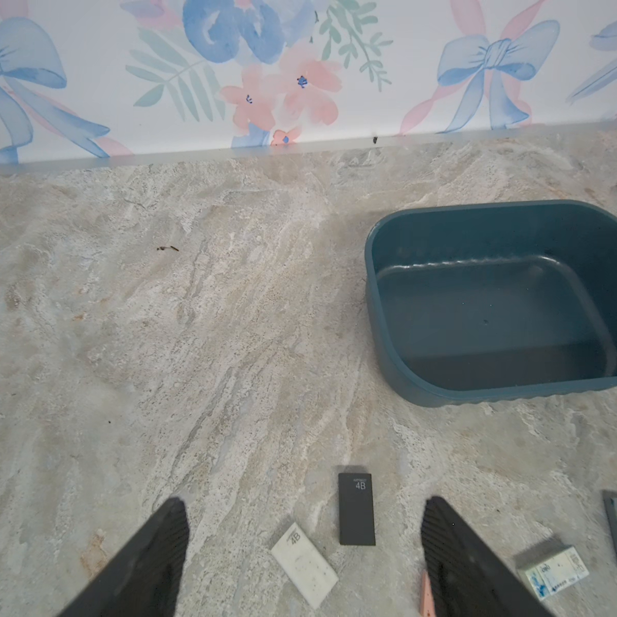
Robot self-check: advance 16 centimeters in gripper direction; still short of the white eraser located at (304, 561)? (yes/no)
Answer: No.
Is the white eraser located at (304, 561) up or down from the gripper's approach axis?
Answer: Down.
